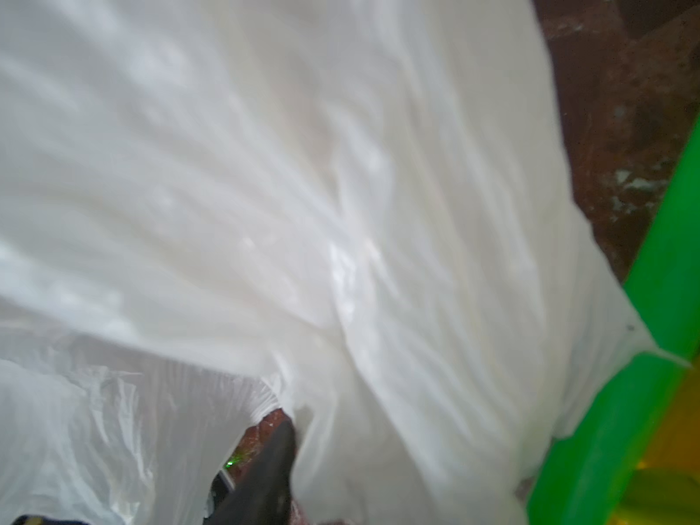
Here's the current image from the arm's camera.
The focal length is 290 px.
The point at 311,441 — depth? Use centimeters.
About 6.4cm.

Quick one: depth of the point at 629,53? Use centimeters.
About 14.3cm.

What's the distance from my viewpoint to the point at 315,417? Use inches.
About 2.6in.

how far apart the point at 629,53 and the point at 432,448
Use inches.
About 7.8in.

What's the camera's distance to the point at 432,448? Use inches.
About 2.4in.

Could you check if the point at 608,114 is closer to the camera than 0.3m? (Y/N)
Y.

